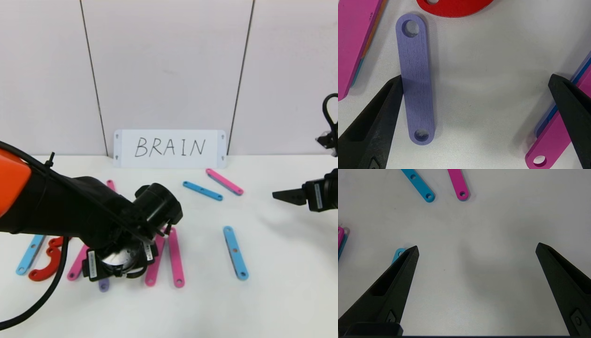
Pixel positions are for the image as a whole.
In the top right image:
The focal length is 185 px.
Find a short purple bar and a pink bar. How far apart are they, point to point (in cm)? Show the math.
Short purple bar: at (415, 78), depth ≈ 11.9 cm
Pink bar: at (349, 40), depth ≈ 10.8 cm
Gap across the image ≈ 4.2 cm
Depth gap = 11.9 - 10.8 = 1.1 cm
Total distance = sqrt(gap across the image^2 + depth gap^2) = sqrt(4.2^2 + 1.1^2) = 4.3 cm
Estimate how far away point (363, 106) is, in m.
0.131
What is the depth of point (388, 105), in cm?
9.1
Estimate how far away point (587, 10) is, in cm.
11.2
